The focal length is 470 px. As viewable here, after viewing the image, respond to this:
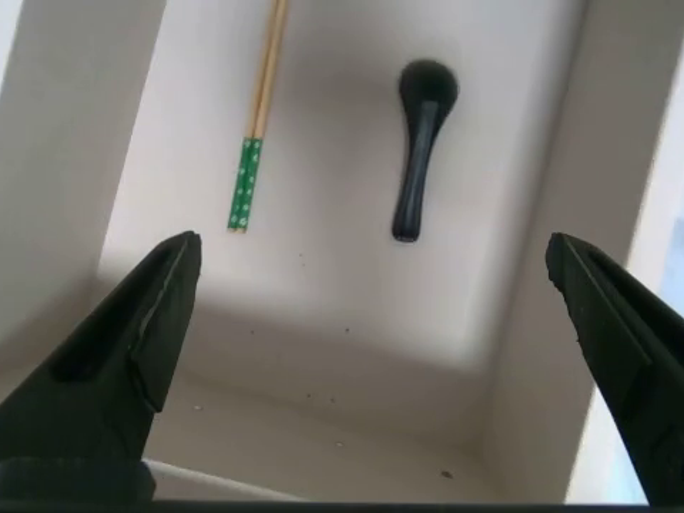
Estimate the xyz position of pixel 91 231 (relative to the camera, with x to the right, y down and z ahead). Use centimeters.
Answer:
(-19.7, -2.0, 36.5)

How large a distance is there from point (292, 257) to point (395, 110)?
15.0 centimetres

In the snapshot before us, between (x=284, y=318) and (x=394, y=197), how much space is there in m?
0.14

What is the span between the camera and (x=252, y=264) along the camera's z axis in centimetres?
39.3

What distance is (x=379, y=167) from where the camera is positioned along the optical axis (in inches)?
15.54

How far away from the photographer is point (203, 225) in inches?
15.37

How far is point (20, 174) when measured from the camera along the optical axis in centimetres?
26.7

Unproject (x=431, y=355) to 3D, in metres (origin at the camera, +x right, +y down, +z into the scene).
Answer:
(0.074, 0.082, 0.387)

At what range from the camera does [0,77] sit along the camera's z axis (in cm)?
23.6

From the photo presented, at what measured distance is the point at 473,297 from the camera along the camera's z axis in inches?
15.06

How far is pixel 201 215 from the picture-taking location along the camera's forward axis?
39.1 cm

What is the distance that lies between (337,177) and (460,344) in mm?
174

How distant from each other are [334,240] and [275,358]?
4.36 inches

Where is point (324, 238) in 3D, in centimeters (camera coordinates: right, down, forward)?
(-1.5, -1.5, 39.6)

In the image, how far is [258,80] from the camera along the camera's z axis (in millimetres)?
385

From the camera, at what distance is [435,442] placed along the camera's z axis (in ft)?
1.27

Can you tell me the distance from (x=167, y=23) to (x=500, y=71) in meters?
0.27

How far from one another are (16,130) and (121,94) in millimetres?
115
